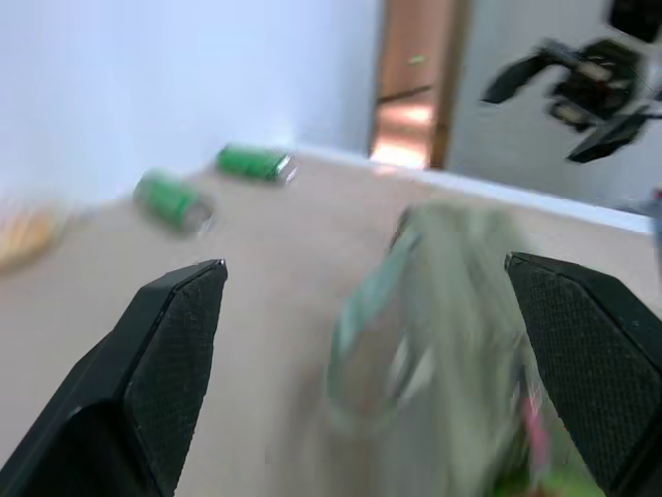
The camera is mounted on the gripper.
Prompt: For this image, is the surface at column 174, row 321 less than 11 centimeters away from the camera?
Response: Yes

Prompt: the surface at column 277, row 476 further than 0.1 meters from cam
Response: Yes

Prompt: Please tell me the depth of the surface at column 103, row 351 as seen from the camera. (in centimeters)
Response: It's roughly 6.3 centimeters from the lens.

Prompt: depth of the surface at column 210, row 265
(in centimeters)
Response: Around 9.5 centimeters.

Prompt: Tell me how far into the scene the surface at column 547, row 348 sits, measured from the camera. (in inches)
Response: Roughly 3.4 inches from the viewpoint.

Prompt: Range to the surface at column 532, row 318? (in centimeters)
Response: I'd say 9.3 centimeters.

